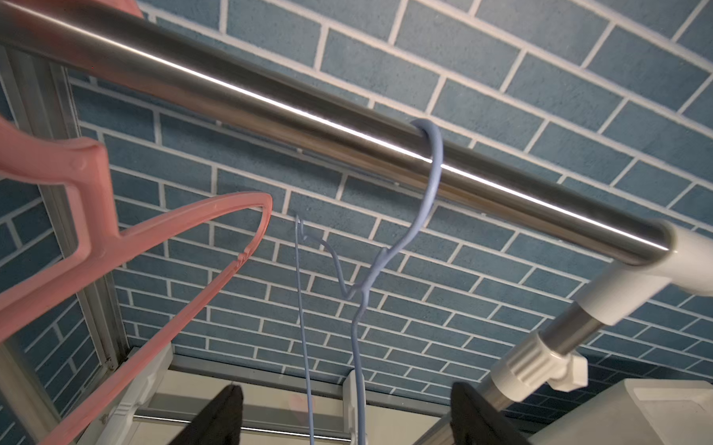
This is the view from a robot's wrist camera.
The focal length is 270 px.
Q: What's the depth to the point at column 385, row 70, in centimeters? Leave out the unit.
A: 27.8
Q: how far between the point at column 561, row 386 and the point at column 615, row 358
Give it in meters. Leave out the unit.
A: 0.494
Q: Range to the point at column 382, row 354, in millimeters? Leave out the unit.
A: 511
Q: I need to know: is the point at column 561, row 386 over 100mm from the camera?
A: yes
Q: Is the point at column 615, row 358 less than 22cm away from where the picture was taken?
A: no
